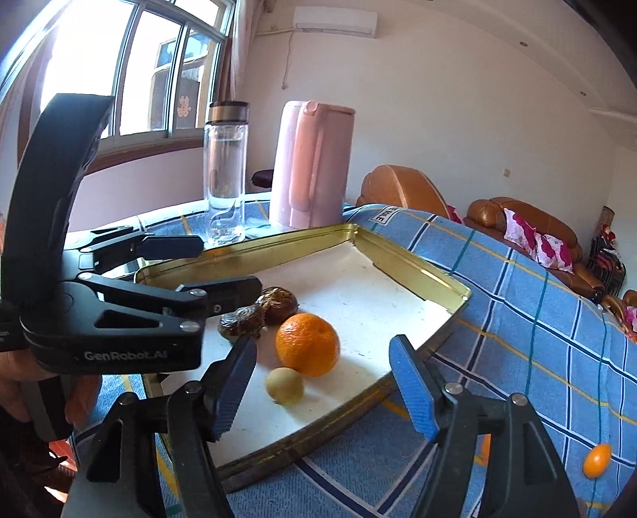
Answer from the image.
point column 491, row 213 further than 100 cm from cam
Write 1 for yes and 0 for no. 1
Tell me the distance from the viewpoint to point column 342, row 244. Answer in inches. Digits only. 13.7
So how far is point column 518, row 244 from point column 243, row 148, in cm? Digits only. 235.2
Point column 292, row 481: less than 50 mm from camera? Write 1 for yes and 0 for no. 0
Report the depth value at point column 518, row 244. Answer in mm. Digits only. 1681
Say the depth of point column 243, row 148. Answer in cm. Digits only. 30.6
